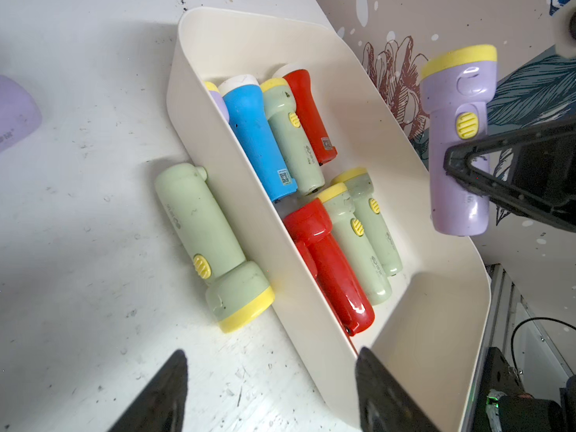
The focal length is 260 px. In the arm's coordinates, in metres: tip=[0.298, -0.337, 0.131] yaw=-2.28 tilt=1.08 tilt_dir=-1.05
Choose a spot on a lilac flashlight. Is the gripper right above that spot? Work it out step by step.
Lilac flashlight: pixel (457, 83)
Spot straight below the gripper: (180, 363)
Offset right in the image ≈ 0.110 m
Offset up in the image ≈ 0.151 m
Image right, in the arm's axes = (cos(yaw), sin(yaw)) = (cos(-2.28), sin(-2.28)) = (-0.651, -0.759)
Image up, in the arm's axes = (-sin(yaw), cos(yaw)) = (0.759, -0.651)
Move = offset right · image right + offset up · image up = 0.110 · (-0.651, -0.759) + 0.151 · (0.759, -0.651) = (0.043, -0.182) m
Target = tip + move = (0.298, -0.337) + (0.043, -0.182) = (0.341, -0.519) m
Distance to move = √(0.043² + (-0.182)²) = 0.187 m
Lined up (within 0.02 m)? 0.187 ≥ 0.02, so no
